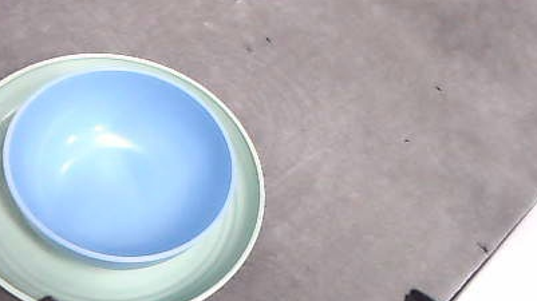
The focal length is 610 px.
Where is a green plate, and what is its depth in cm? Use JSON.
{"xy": [26, 264], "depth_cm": 35.7}
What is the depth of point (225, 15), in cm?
53.7
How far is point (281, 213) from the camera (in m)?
0.445
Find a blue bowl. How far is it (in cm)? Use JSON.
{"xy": [118, 161], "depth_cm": 41.9}
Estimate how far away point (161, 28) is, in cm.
50.7
